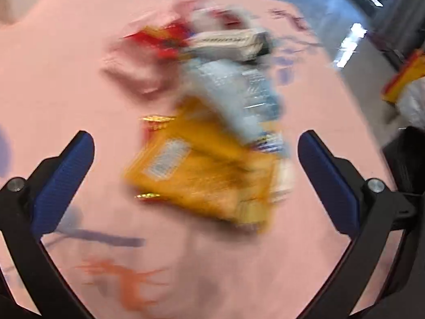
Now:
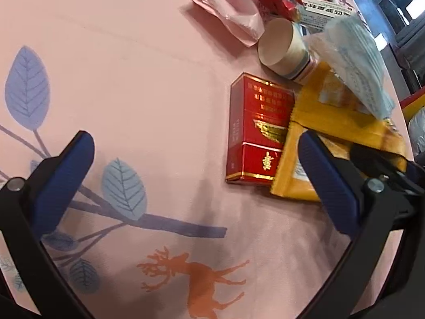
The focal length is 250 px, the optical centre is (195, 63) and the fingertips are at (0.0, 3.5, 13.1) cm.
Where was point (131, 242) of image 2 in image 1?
[71, 249]
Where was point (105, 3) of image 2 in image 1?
[43, 78]
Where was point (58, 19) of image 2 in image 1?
[11, 97]
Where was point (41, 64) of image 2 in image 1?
[2, 132]
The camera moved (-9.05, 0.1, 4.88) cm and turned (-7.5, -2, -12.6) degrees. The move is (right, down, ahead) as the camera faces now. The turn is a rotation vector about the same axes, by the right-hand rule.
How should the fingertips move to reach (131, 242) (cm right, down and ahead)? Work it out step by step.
Match in image 1: (71, 249)
Lens distortion: too large to triangulate
Estimated depth ≈ 12.2 cm
Right of the camera ≈ -4.0 cm
Down from the camera ≈ 11.1 cm
Offset = (right, down, depth) − fingertips = (-4.0, 11.1, 12.2) − (0.0, 3.5, 13.1) = (-4.0, 7.6, -0.9) cm
Between the fingers? no
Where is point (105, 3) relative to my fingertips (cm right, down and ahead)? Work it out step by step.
Match in image 1: (43, 78)
Lens distortion: too large to triangulate
Estimated depth ≈ 22.6 cm
Right of the camera ≈ -8.7 cm
Down from the camera ≈ -5.8 cm
Offset = (right, down, depth) − fingertips = (-8.7, -5.8, 22.6) − (0.0, 3.5, 13.1) = (-8.7, -9.3, 9.5) cm
Between the fingers? no
